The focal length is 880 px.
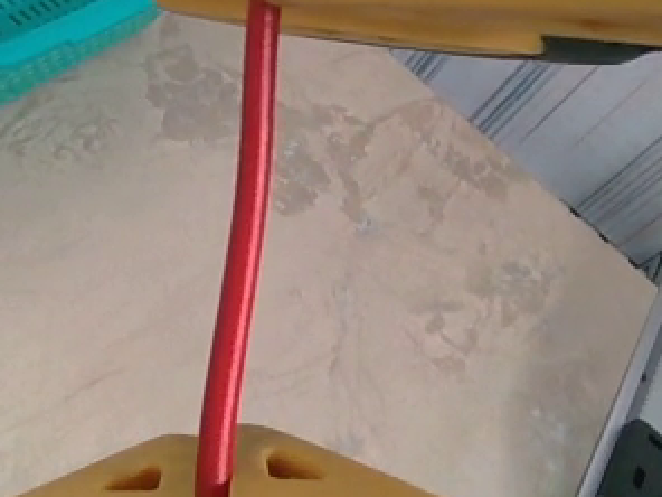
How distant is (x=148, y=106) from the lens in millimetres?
540

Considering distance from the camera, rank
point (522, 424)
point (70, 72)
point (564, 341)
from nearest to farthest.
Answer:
point (70, 72) → point (522, 424) → point (564, 341)

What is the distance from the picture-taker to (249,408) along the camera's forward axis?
46.1cm

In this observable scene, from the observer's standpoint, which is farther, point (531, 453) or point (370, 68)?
point (370, 68)

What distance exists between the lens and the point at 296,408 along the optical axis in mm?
476

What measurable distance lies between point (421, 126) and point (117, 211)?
0.913ft

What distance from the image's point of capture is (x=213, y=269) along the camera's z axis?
496 millimetres

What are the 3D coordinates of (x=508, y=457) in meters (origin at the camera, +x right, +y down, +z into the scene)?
(0.099, 0.118, 0.537)

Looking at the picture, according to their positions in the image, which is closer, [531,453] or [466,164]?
[531,453]

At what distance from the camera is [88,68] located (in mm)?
529

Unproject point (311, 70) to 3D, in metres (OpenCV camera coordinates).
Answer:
(-0.015, -0.132, 0.645)

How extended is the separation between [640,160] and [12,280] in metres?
0.52

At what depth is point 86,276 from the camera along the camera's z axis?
45.1cm

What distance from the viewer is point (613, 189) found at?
2.499 feet

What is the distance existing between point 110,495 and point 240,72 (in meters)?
0.55

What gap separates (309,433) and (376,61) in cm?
33.4

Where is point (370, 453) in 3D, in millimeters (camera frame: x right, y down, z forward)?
(19, 107, 486)

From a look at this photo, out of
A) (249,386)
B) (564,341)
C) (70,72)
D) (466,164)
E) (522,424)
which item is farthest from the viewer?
(466,164)

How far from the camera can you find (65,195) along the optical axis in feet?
1.54

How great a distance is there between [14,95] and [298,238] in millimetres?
192

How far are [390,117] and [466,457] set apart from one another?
10.18 inches

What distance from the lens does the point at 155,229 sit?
1.611 feet

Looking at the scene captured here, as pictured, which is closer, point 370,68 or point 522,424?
point 522,424
